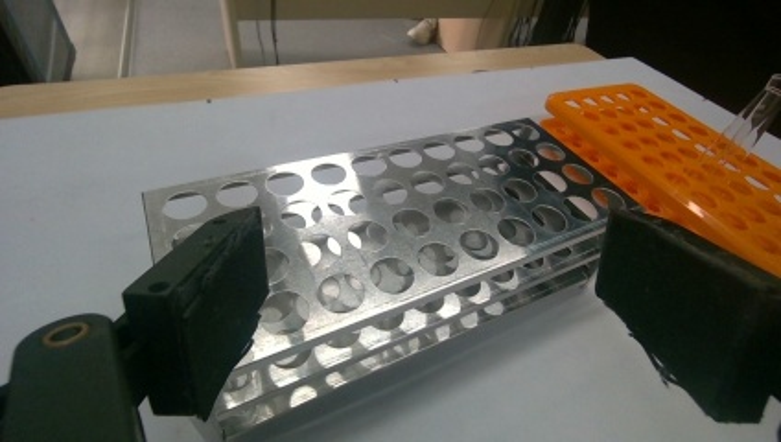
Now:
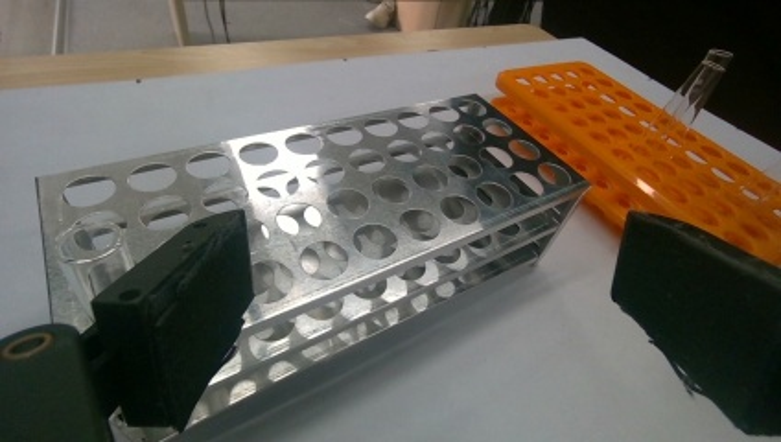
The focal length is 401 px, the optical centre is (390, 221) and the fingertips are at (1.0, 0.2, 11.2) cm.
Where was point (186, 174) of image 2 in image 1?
[266, 191]
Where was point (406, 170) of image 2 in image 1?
[464, 192]
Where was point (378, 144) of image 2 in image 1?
[437, 166]
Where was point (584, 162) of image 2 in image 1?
[635, 186]
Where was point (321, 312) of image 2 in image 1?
[390, 322]
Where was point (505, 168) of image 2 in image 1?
[559, 192]
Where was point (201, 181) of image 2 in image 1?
[279, 198]
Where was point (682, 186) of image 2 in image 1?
[741, 213]
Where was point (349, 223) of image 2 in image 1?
[413, 242]
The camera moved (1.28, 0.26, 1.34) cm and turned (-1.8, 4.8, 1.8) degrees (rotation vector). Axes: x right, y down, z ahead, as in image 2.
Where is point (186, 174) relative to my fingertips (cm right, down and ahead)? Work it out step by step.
In image 1: (266, 191)
Lens distortion: small
Without the rotation = (266, 191) rotated by (1.8, -4.8, -1.8) degrees = (227, 182)
Disparity in x = 227 - 186 = 41 px
Pixels from centre = 227 - 390 = -163 px
Depth = (focal length × move right - pixels from centre × move ahead) / disparity = (401 × 1.28 - (-163) × 1.34) / 41 = (513.28 - (-218.42)) / 41 = 731.7 / 41 = 17.8 cm
Right of the camera = (x - centre x) × depth / focal length = (186 - 390) × 17.8 / 401 = -9.1 cm
Down from the camera = (y - centre y) × depth / focal length = (174 - 221) × 17.8 / 401 = -2.1 cm
From the fingertips = (right, down, depth) - fingertips = (-9.1, -2.1, 17.8) - (1.0, 0.2, 11.2) = (-10.1, -2.3, 6.6) cm
Would the fingertips close on that exact spot? no
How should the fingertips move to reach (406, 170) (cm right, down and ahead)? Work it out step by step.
In image 1: (464, 192)
Lens distortion: small
Without the rotation = (464, 192) rotated by (1.8, -4.8, -1.8) degrees = (429, 178)
Disparity in x = 429 - 406 = 23 px
Pixels from centre = 429 - 390 = 39 px
Depth = (focal length × move right - pixels from centre × move ahead) / disparity = (401 × 1.28 - 39 × 1.34) / 23 = (513.28 - 52.26) / 23 = 461.02 / 23 = 20.0 cm
Right of the camera = (x - centre x) × depth / focal length = (406 - 390) × 20.0 / 401 = 0.8 cm
Down from the camera = (y - centre y) × depth / focal length = (170 - 221) × 20.0 / 401 = -2.5 cm
From the fingertips = (right, down, depth) - fingertips = (0.8, -2.5, 20.0) - (1.0, 0.2, 11.2) = (-0.2, -2.7, 8.8) cm
Would the fingertips close on that exact spot? no
